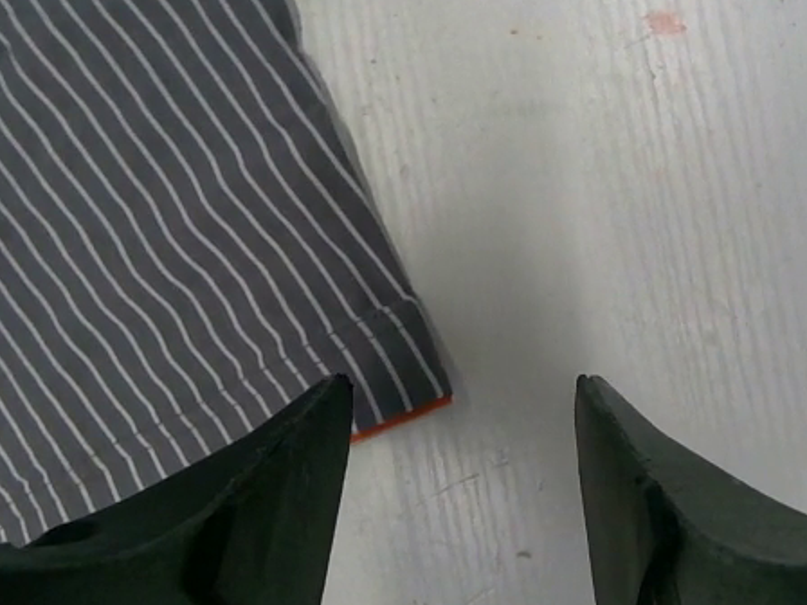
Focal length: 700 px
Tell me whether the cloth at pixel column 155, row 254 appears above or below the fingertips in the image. above
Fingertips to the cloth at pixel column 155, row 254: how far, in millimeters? 86 mm
